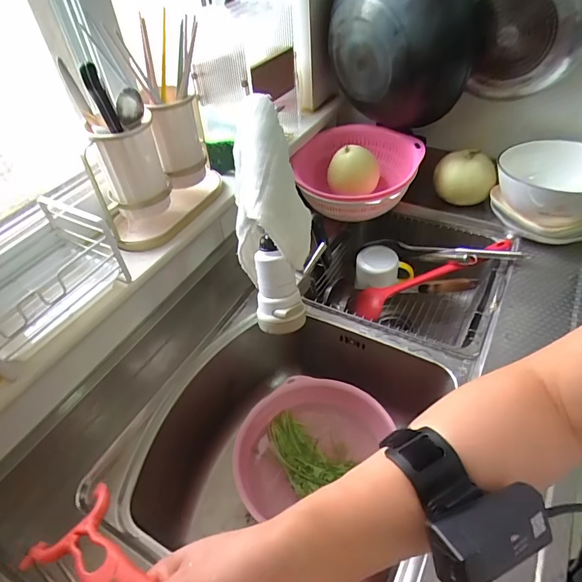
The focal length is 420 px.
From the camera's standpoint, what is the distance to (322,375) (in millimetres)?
784

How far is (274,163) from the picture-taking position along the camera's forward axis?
0.412m

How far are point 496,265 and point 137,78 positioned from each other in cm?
64.4

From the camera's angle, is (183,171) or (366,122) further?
(366,122)

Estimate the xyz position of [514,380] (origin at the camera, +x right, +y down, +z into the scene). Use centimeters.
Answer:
(15.4, 6.2, 29.2)

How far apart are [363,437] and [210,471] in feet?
0.871

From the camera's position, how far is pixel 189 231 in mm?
647

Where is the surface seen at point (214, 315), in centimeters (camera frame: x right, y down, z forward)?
(-16.1, 5.2, 88.4)

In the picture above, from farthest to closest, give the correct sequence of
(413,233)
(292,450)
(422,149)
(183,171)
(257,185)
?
(413,233) → (422,149) → (292,450) → (183,171) → (257,185)

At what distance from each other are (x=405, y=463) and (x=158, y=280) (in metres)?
0.507

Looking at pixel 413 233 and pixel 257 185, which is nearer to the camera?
pixel 257 185

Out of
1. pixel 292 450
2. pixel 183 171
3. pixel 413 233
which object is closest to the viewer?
pixel 183 171

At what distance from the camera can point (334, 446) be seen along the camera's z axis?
27.96 inches

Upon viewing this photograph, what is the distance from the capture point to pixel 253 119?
15.82 inches

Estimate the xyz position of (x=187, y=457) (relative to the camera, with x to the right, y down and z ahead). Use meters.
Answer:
(-0.176, 0.284, 0.720)

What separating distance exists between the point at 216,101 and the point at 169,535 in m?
0.713

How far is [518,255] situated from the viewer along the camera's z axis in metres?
0.726

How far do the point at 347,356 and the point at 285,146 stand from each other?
1.284 feet

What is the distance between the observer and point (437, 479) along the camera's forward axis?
25.7cm

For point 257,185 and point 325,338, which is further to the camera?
point 325,338

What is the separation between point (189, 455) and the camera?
0.721 meters

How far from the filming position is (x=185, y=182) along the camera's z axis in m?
0.626

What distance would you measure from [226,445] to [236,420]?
45 millimetres
